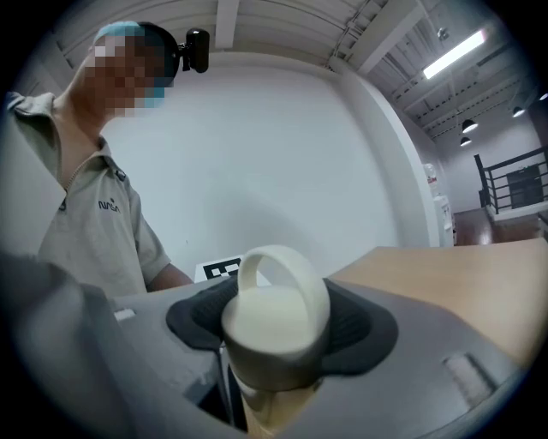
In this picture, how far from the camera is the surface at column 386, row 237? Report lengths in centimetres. It's 87 centimetres away.
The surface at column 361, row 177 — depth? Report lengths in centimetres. 87 centimetres or so.
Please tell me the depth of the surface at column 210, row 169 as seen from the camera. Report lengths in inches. Roughly 23 inches.
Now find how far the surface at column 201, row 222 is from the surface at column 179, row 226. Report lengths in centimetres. About 11 centimetres.
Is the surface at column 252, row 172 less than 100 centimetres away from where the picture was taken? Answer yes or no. Yes.
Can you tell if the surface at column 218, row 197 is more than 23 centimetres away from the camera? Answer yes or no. Yes.
